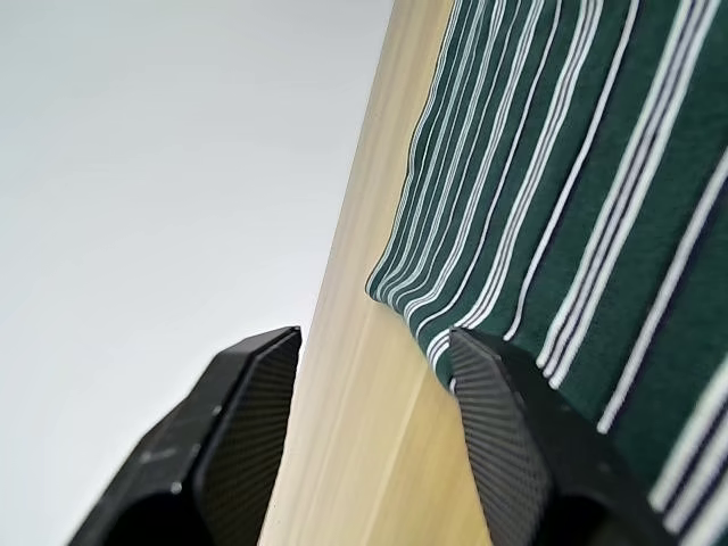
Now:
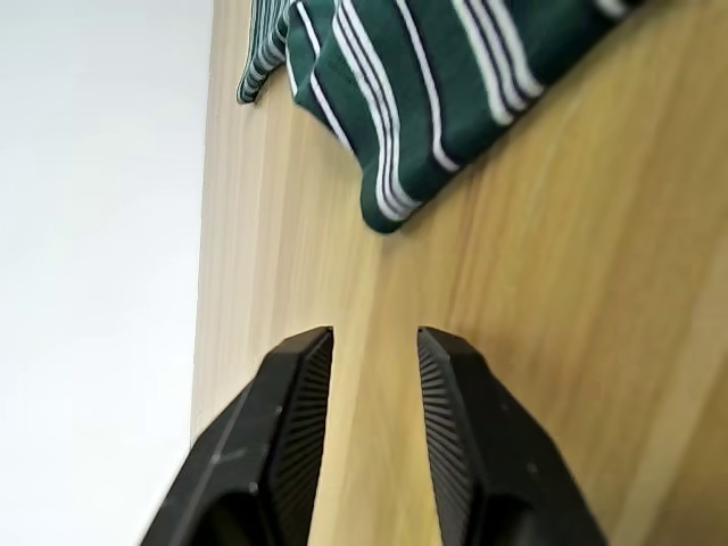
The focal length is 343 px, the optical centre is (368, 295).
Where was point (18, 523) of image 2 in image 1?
out of view
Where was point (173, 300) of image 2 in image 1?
hidden
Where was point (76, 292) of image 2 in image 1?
[182, 369]
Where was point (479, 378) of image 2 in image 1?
on the gripper
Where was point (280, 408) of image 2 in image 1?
on the gripper
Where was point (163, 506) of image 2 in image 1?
on the gripper
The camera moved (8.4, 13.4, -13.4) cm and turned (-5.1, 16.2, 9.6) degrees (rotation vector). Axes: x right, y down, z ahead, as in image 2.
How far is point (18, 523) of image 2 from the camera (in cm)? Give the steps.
In image 1: out of view, so can't triangulate
Estimated depth ≈ 58.2 cm
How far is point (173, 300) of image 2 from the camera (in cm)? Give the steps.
In image 1: hidden, so can't triangulate
Estimated depth ≈ 66.1 cm
